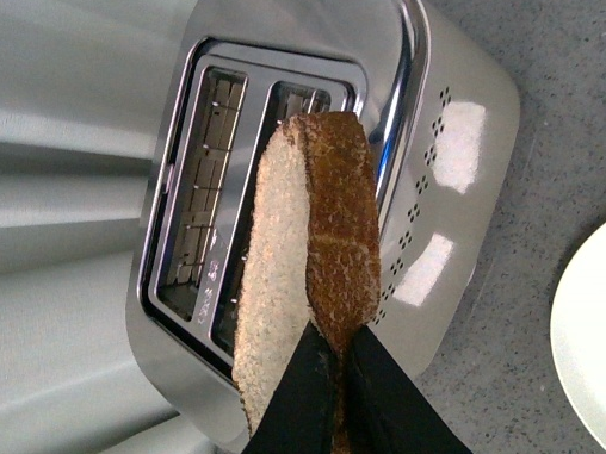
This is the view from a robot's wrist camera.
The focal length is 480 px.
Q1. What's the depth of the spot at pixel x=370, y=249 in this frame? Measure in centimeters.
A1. about 9.5 cm

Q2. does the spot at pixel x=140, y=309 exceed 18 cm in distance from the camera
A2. yep

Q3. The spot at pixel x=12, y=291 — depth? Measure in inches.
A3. about 11.8 in

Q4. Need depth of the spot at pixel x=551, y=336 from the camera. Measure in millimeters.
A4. about 301 mm

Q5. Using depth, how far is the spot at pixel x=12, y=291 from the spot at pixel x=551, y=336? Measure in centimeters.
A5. about 34.4 cm

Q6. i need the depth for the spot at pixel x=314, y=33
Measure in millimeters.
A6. about 208 mm

